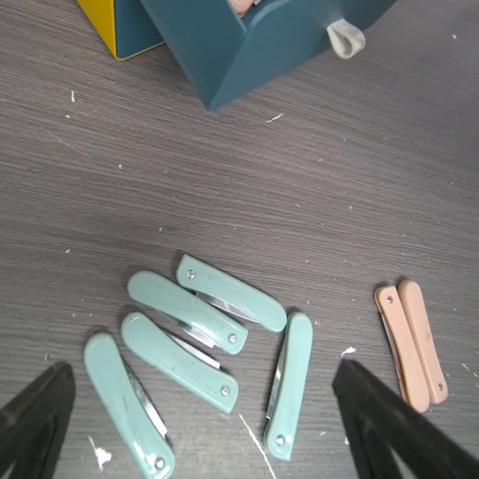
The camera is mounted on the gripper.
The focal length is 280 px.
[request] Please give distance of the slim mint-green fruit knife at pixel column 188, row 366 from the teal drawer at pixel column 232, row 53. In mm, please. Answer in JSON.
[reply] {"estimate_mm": 184}
